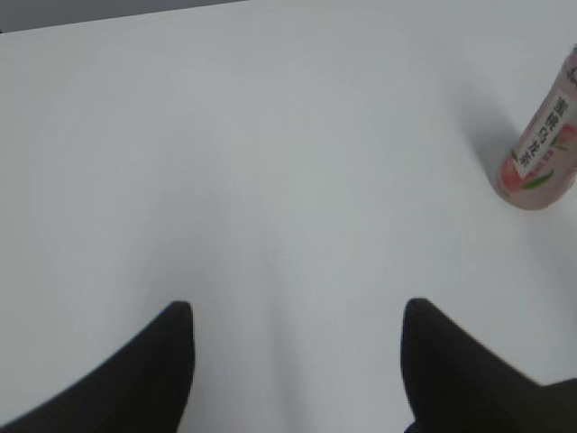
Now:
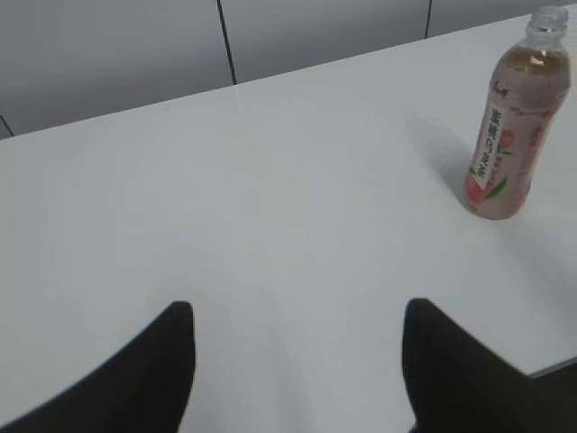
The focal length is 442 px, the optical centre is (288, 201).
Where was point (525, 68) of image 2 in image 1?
out of view
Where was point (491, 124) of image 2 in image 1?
[553, 113]
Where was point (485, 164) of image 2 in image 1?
[532, 153]
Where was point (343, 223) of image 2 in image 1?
[362, 193]
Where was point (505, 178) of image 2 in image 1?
[551, 172]
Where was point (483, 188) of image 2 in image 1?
[523, 177]
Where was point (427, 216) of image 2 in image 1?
[454, 196]
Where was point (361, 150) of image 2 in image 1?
[391, 105]
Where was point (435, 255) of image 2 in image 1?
[455, 244]
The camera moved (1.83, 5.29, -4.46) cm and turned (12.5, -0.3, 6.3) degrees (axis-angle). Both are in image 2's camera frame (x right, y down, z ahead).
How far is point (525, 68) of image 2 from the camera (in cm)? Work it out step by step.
Match in image 1: out of view, so can't triangulate
Depth by eye ~ 34.1 cm
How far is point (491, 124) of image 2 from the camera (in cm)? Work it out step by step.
Match in image 1: (553, 113)
Lens distortion: small
Corrected for the turn = (553, 113) rotated by (-12.5, 0.3, -6.3) degrees = (543, 182)
Shift in y = 182 - 124 = 58 px
Pixels from centre = 182 - 201 = -19 px
Depth = (focal length * move down - pixels from centre * move ahead) / shift = (442 * 5.29 - (-19) * (-4.46)) / 58 = (2338.18 - 84.74) / 58 = 2253.44 / 58 = 38.9 cm
